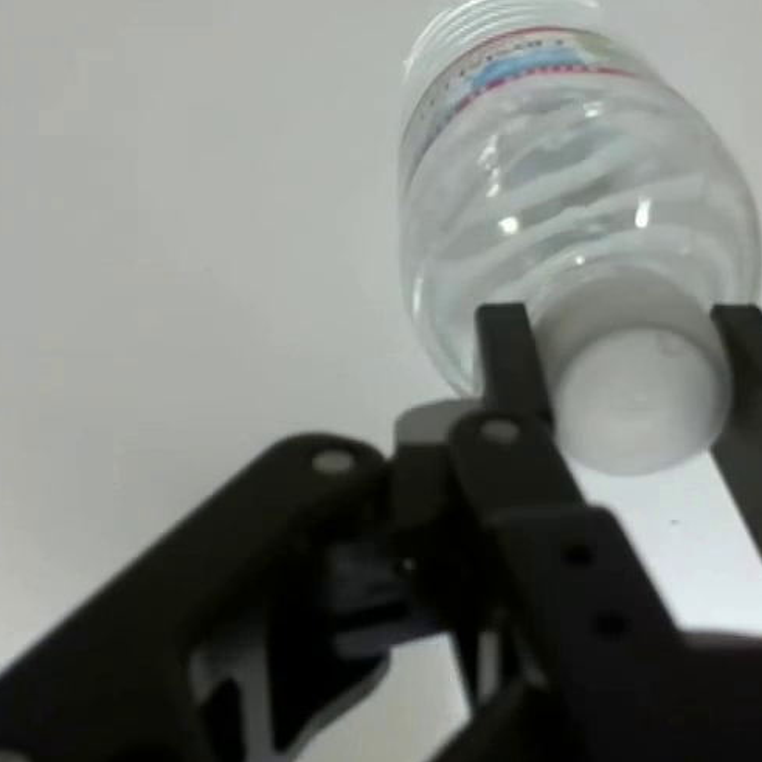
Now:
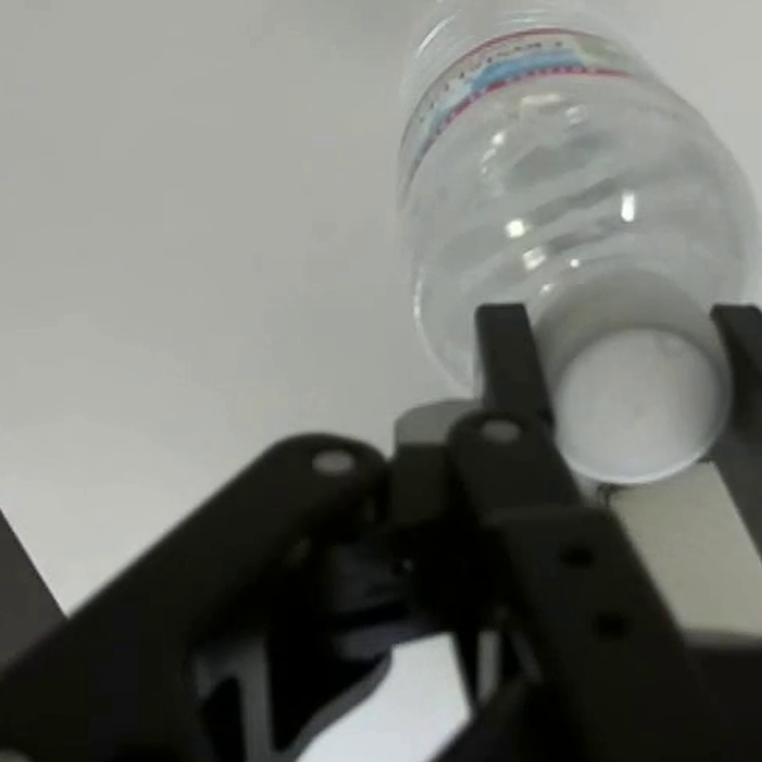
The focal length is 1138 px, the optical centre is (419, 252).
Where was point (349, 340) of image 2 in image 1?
[52, 428]
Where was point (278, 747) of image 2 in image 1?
on the gripper
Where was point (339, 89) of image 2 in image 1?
[55, 229]
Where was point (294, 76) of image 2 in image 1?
[18, 213]
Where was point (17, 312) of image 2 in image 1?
out of view
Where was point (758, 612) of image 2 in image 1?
hidden
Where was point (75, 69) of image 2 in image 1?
out of view
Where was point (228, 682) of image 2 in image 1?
on the gripper
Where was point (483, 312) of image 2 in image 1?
on the gripper
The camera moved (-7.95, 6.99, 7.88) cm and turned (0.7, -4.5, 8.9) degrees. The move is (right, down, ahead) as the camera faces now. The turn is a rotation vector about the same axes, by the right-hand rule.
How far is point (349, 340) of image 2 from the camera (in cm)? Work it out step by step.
In image 1: (52, 428)
Lens distortion: small
Corrected for the turn = (52, 428) rotated by (-0.7, 4.5, -8.9) degrees = (179, 485)
Disparity in x = 179 − 349 = -170 px
Pixels from centre = 179 − 419 = -240 px
Depth = (focal length × move right − pixels from centre × move ahead) / disparity = (1138 × (-7.95) − (-240) × 7.88) / (-170) = (-9047.1 − (-1891.2)) / (-170) = -7155.9 / (-170) = 42.1 cm
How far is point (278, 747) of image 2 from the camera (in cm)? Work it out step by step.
In image 1: it moves with the camera, so can't triangulate
Estimated depth ≈ 10.9 cm
